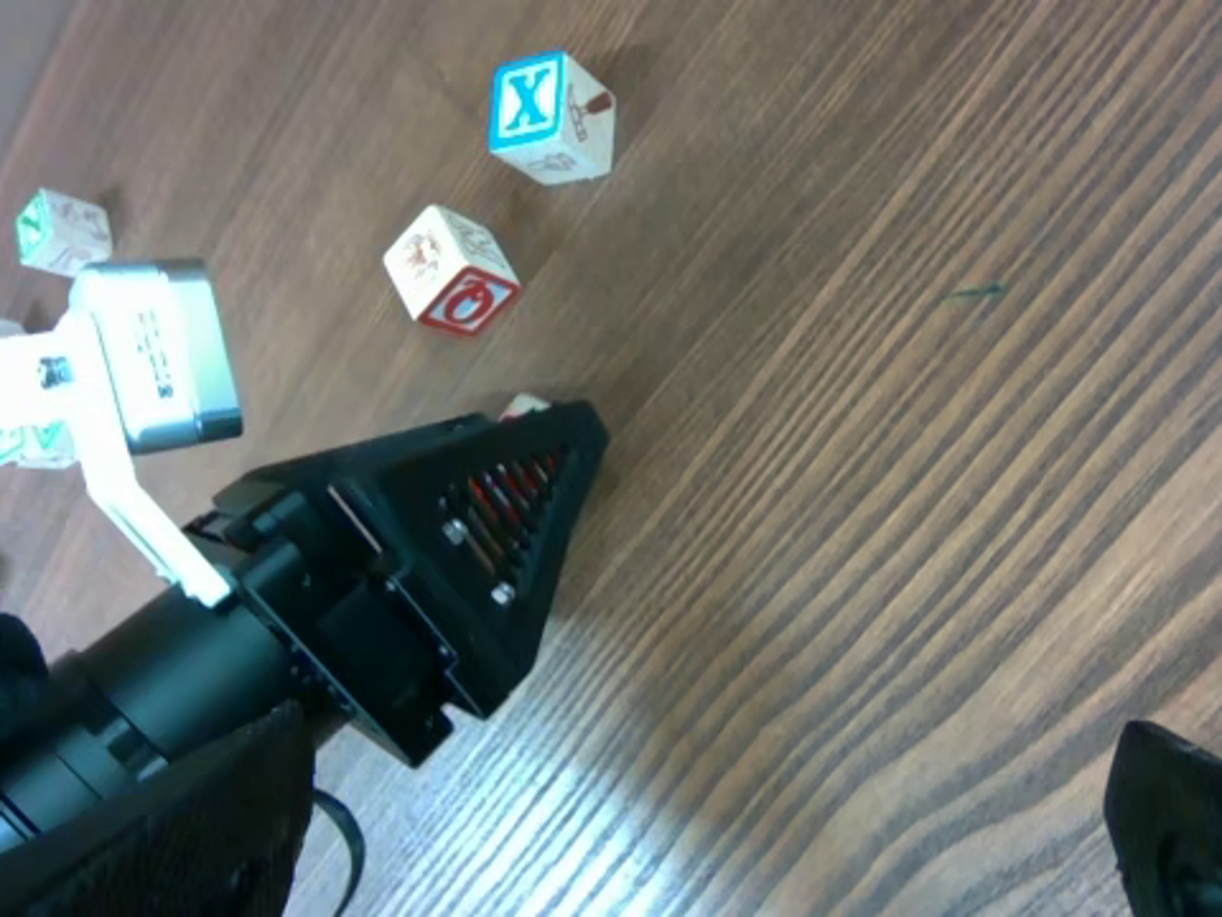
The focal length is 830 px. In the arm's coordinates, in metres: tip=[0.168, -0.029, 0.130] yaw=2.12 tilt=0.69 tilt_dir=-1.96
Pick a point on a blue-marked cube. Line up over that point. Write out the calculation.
Blue-marked cube: at (551, 100)
Spot straight below the gripper: (944, 641)
Gap right in the image ≈ -0.112 m
Gap up in the image ≈ 0.165 m
Image right, in the arm's axes = (cos(yaw), sin(yaw)) = (cos(2.12), sin(2.12)) = (-0.522, 0.853)
Image up, in the arm's axes = (-sin(yaw), cos(yaw)) = (-0.853, -0.522)
Move = gap right * image right + gap up * image up = -0.112 * (-0.522, 0.853) + 0.165 * (-0.853, -0.522) = (-0.082, -0.182) m
Target = tip + move = (0.168, -0.029) + (-0.082, -0.182) = (0.086, -0.211) m
Length of the move = sqrt((-0.082)^2 + (-0.182)^2) = 0.200 m
Already lined up (within 0.02 m)? 0.200 >= 0.02, so no
